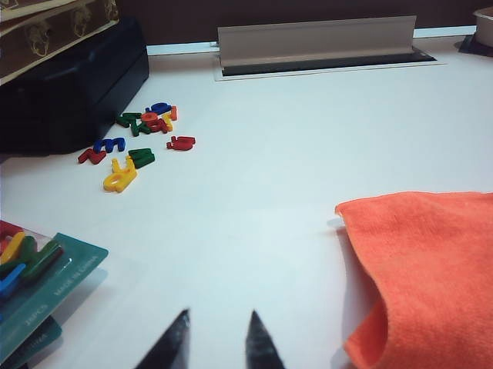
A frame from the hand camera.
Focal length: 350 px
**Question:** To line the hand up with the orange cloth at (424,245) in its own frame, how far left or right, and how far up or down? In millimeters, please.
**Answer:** 125 millimeters to the right / 73 millimeters down.

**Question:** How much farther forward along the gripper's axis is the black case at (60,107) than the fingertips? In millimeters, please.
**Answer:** Approximately 292 millimeters.

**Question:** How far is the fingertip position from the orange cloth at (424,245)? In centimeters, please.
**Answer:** Approximately 19.2 centimeters.

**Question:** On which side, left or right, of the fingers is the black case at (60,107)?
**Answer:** Left.

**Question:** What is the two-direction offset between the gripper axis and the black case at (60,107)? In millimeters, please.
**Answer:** 193 millimeters to the left / 26 millimeters down.

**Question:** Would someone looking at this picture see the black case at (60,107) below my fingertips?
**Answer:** No.

